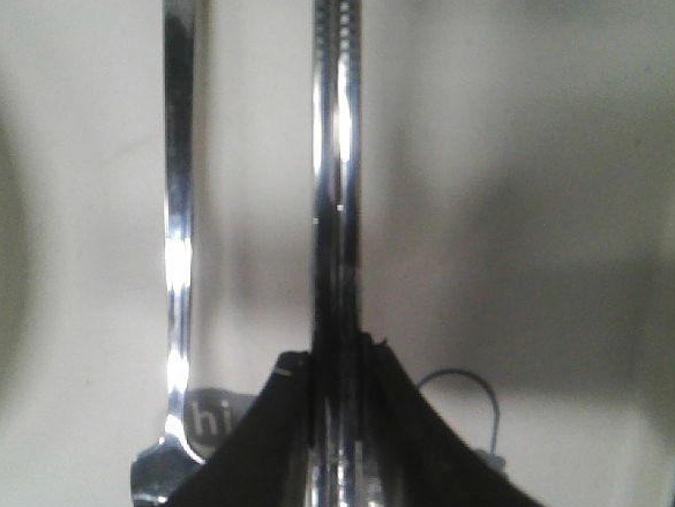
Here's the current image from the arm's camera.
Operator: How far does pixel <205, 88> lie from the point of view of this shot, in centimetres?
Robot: Approx. 13.8 centimetres
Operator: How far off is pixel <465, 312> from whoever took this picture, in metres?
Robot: Approx. 0.145 metres
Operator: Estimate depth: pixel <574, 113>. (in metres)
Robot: Approx. 0.130 metres
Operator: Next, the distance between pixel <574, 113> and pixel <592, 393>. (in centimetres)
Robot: Approx. 7.0 centimetres
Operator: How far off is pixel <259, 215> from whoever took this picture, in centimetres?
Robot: Approx. 14.5 centimetres
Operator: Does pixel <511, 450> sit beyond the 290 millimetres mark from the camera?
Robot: No
